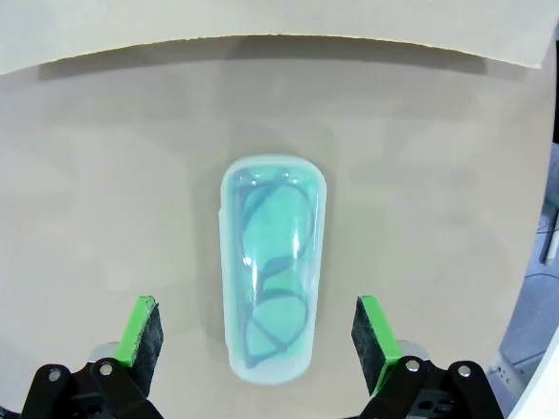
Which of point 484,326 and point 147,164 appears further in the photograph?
point 484,326

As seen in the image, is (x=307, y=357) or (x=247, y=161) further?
(x=307, y=357)

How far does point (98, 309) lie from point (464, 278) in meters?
0.296

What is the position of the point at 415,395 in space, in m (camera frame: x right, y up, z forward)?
(0.038, -0.052, 0.082)

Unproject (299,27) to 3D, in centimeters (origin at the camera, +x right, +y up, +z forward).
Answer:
(0.9, 8.7, 15.1)

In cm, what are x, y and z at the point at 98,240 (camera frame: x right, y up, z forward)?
(-12.4, -2.1, 21.5)

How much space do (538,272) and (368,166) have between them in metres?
1.600

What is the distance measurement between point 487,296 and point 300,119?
231 mm

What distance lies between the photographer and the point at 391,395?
0.082m

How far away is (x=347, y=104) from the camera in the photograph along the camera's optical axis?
201 millimetres

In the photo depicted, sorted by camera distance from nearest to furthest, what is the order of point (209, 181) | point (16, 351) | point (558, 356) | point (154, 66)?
point (154, 66) → point (209, 181) → point (16, 351) → point (558, 356)

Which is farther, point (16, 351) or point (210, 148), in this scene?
point (16, 351)

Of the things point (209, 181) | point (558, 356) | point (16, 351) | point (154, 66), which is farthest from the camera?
point (558, 356)

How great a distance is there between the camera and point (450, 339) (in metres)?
0.283

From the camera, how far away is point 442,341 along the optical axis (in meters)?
0.282

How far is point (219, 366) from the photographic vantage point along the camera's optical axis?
0.264 m

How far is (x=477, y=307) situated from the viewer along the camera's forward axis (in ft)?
0.895

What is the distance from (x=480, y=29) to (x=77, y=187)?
0.860ft

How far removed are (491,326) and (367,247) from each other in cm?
18.0

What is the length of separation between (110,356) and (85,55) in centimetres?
17.2

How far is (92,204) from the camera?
8.10 inches

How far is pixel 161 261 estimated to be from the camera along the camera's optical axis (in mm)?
225

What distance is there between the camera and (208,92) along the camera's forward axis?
191 millimetres
